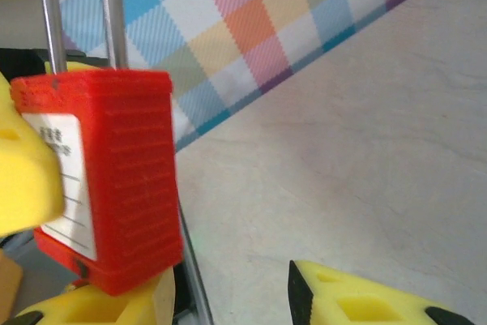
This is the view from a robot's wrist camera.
(1) With x increasing rightward, is the step dx from the image centre to the padlock positive?
Solution: no
(2) Scanning the photo from its right edge to its left, does the centre come before or after the padlock?
Solution: before
